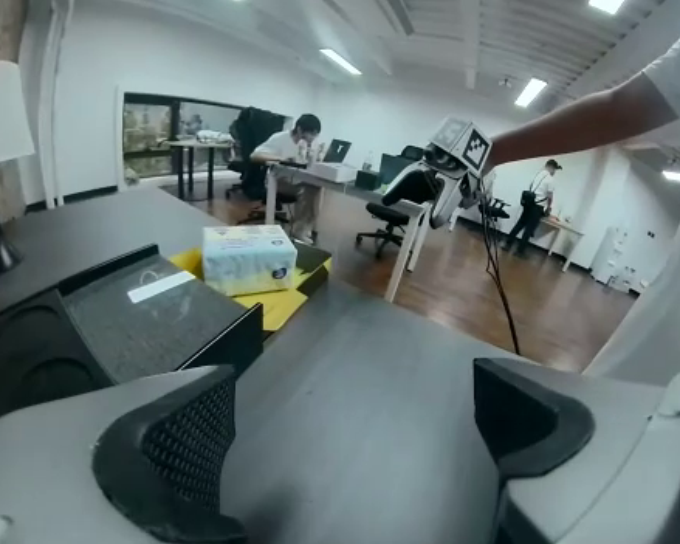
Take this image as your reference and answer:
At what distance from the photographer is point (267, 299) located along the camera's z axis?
353 mm

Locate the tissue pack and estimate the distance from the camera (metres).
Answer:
(250, 256), 0.315 metres

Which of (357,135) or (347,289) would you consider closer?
(347,289)

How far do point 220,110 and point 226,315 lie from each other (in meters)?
4.06

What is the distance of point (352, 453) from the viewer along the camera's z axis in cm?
19.9

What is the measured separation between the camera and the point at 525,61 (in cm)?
177.8

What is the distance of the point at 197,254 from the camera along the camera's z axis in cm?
35.5

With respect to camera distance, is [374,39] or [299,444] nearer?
[299,444]

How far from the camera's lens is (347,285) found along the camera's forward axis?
0.44 meters

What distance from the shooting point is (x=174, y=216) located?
54.4 centimetres

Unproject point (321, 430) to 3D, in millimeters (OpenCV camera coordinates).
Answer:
(-19, 159, 215)

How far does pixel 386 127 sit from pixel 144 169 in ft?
13.25

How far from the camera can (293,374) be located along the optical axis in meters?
0.26

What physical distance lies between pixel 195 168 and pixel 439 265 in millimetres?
3678

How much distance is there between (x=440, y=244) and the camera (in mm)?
3014

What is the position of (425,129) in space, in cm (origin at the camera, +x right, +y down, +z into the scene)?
(152.5, -252.9, 354.5)

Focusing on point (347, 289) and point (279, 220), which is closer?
point (347, 289)

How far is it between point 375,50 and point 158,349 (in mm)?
4288
